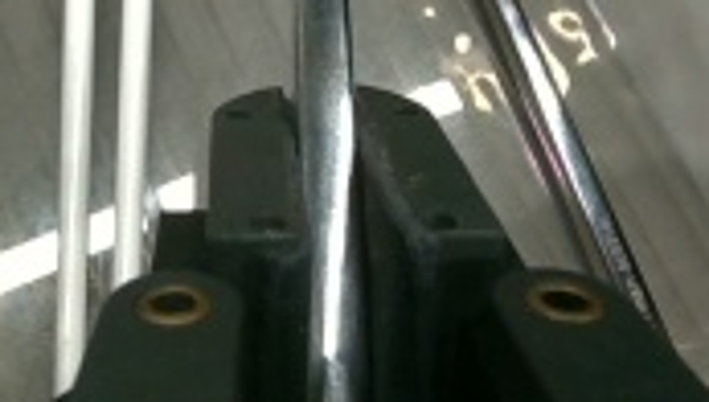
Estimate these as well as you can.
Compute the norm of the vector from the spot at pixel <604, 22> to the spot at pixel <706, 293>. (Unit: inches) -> about 2.3 inches
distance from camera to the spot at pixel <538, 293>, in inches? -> about 2.9 inches
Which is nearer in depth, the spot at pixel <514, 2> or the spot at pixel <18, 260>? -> the spot at pixel <18, 260>
